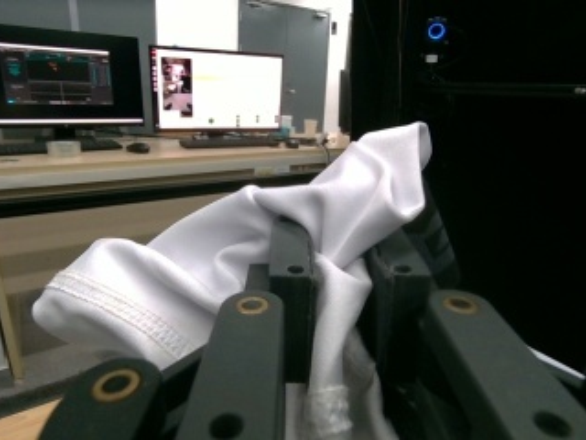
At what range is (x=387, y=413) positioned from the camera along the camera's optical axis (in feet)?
0.27

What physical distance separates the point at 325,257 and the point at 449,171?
1601 mm

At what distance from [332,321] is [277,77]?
1.96 metres

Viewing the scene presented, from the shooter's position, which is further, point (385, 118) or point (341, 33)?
point (341, 33)

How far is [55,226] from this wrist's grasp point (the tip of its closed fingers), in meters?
1.44

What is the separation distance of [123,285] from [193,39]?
12.689ft

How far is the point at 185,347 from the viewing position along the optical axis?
98 millimetres

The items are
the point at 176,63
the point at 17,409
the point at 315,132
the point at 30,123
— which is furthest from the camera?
the point at 315,132

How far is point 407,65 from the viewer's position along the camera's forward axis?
4.822ft

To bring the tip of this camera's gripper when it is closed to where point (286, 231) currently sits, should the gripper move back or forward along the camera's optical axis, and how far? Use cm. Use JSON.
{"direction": "back", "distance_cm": 2.2}

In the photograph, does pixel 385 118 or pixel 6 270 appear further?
pixel 385 118

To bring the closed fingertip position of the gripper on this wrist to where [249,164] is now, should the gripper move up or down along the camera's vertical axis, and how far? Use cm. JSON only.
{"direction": "up", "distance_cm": 23.0}

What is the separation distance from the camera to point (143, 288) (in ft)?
0.33

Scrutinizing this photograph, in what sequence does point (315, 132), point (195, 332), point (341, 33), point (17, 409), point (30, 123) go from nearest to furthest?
point (195, 332) < point (17, 409) < point (30, 123) < point (315, 132) < point (341, 33)

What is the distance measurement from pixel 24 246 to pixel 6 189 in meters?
0.22

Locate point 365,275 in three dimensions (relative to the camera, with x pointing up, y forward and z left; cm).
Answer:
(-1.3, 9.0, -1.6)

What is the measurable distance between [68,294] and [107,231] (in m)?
1.45

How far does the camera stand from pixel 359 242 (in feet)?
0.29

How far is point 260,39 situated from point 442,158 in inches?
119.16

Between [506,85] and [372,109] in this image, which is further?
[372,109]

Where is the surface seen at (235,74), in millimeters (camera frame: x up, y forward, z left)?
(660, 1799, 261)

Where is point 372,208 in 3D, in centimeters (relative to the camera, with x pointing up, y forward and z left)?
(0.3, 9.0, -1.8)

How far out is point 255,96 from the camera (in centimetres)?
188.1

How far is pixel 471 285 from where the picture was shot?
5.056ft

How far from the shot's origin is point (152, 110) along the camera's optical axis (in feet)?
5.55

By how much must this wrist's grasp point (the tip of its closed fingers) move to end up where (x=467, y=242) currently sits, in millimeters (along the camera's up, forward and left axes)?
(-81, 1416, -664)

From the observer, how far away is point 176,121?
174.9cm
